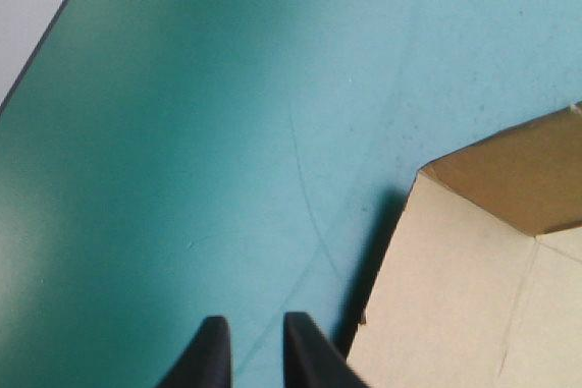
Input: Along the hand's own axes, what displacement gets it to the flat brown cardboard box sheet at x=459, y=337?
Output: Right: 12.6cm; down: 10.4cm; forward: 16.0cm
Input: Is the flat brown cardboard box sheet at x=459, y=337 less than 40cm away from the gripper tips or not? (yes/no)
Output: Yes
